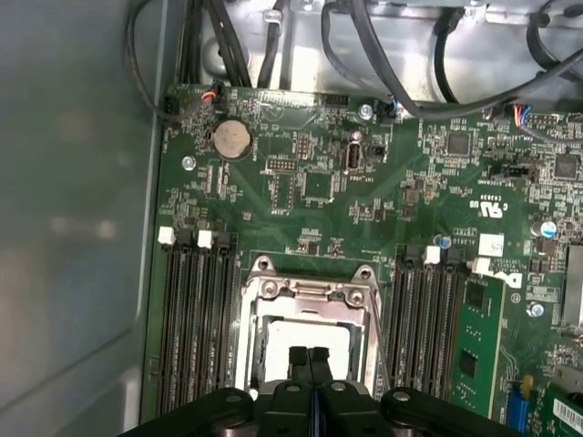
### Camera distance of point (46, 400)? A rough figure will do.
128 mm.

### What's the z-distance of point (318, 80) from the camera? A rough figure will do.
210 mm.

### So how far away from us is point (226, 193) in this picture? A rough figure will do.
200 mm.

